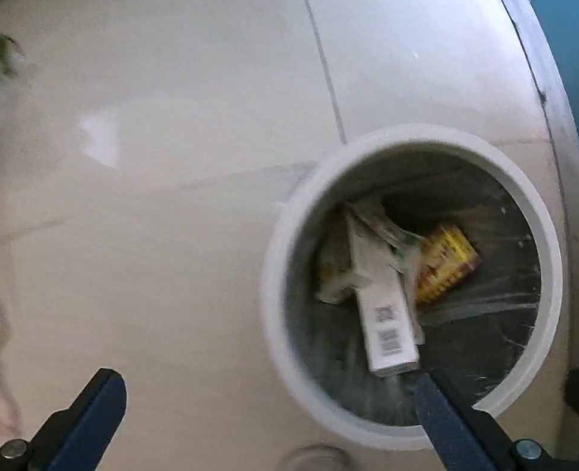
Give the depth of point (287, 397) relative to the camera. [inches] Approximately 19.9 in.
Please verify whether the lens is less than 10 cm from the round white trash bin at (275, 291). nope
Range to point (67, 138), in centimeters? It's roughly 49.8 cm from the lens.
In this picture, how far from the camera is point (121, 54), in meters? Estimated at 0.500 m.
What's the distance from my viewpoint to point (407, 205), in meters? It's about 0.388 m away.
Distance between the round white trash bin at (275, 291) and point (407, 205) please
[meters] They're about 0.207 m apart.
